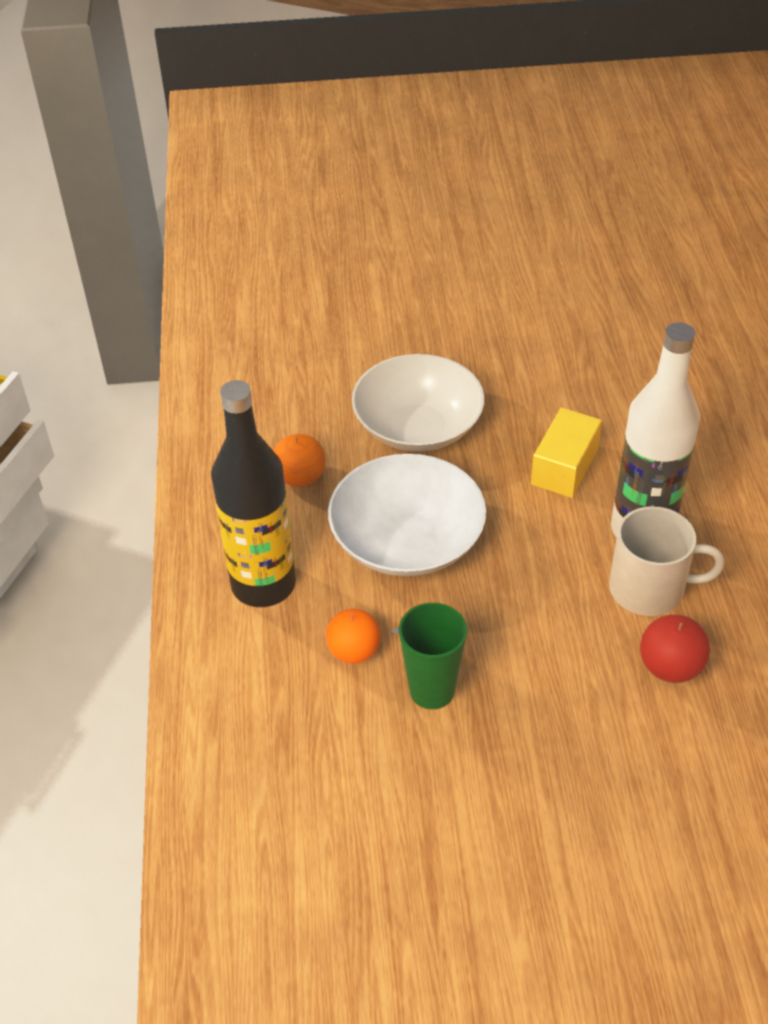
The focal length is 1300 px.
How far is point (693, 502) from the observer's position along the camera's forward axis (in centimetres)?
157.3

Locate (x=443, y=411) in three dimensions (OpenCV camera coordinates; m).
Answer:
(0.077, -0.130, 1.682)

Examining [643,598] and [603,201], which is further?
[603,201]

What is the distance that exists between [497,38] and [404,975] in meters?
1.615

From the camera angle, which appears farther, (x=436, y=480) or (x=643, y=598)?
(x=436, y=480)

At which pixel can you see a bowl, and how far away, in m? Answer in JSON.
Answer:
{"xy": [407, 514], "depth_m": 1.565}

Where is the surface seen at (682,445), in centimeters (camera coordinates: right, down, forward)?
(32.2, -7.2, 140.0)

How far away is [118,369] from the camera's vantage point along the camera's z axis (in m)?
2.884

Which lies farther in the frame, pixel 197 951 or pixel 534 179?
pixel 534 179

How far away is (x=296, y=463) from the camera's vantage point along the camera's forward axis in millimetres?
1561

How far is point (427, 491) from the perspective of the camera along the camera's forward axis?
157.2cm

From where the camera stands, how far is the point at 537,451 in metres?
1.562

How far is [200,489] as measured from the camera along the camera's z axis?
160.6cm

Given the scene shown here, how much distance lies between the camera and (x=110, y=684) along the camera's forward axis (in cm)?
237.6

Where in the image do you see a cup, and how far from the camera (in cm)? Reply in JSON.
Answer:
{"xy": [432, 638], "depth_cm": 137.4}

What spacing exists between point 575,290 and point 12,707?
4.135 ft

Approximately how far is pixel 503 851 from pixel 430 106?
53.71 inches

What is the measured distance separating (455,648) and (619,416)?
1.677 feet

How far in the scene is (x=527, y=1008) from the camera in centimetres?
116.9
